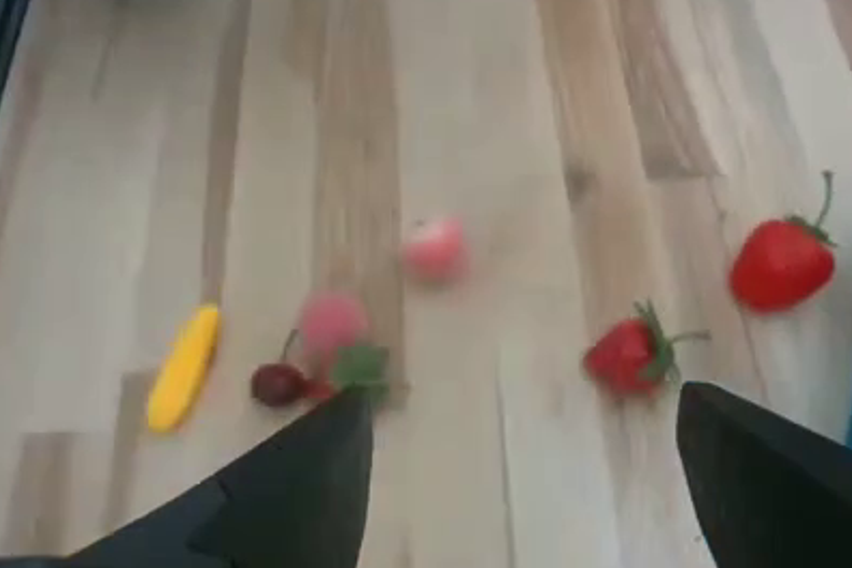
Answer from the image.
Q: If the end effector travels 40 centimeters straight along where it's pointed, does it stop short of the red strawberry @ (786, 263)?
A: no
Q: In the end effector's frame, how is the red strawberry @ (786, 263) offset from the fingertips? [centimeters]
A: 13.7 centimeters right, 4.3 centimeters down and 20.4 centimeters forward
